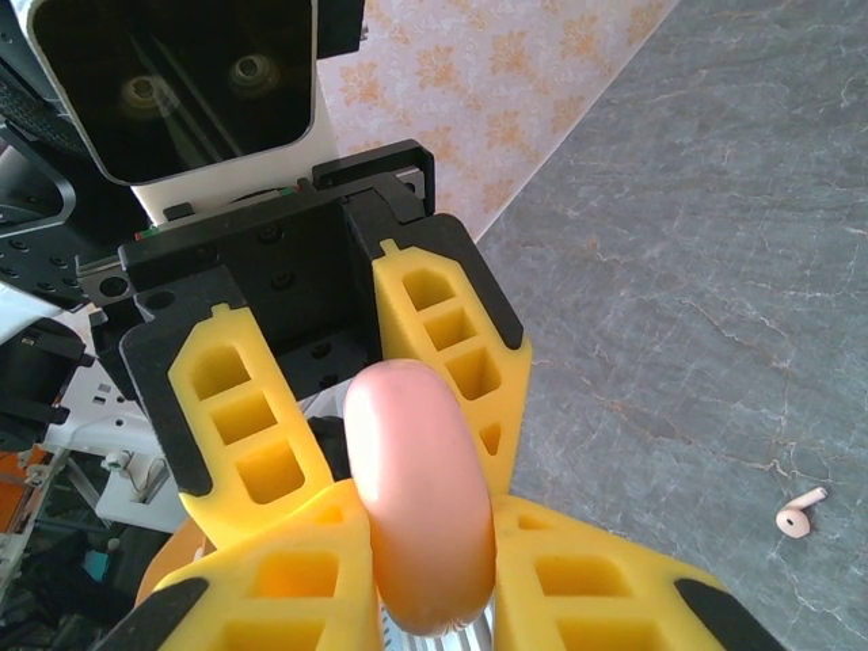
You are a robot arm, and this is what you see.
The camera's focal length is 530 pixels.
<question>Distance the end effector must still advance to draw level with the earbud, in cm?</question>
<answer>15.3 centimeters in the pointing direction.</answer>
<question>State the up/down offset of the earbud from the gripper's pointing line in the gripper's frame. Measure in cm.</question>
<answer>Jog 16.4 centimeters down.</answer>
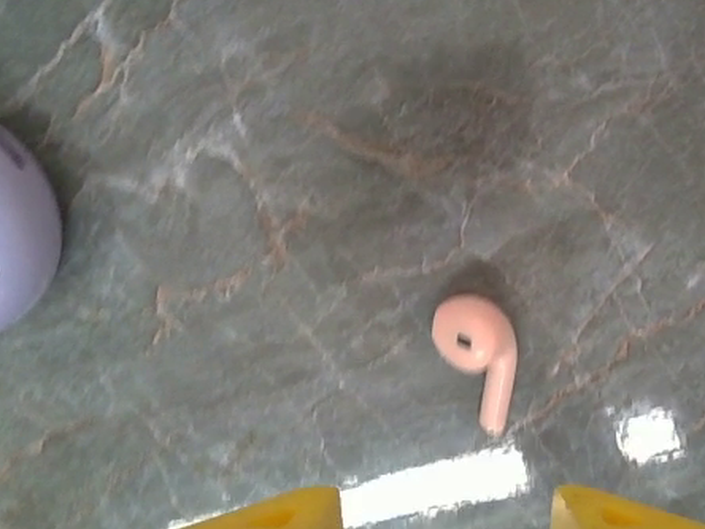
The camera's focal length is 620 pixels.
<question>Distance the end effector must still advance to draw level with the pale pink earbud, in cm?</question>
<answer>4.0 centimeters in the pointing direction.</answer>
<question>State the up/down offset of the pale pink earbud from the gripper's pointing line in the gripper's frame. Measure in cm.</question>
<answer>Jog 0.8 centimeters up.</answer>
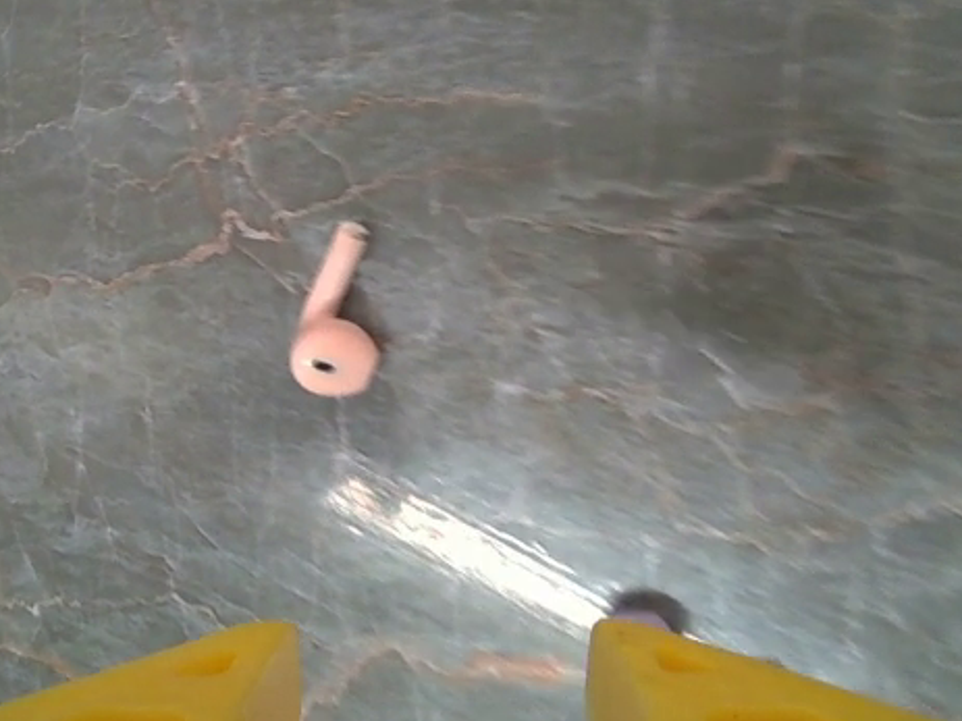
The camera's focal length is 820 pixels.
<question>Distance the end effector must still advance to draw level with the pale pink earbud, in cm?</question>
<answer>6.8 centimeters in the pointing direction.</answer>
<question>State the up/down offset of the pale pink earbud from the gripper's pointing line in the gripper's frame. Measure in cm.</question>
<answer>Jog 0.4 centimeters up.</answer>
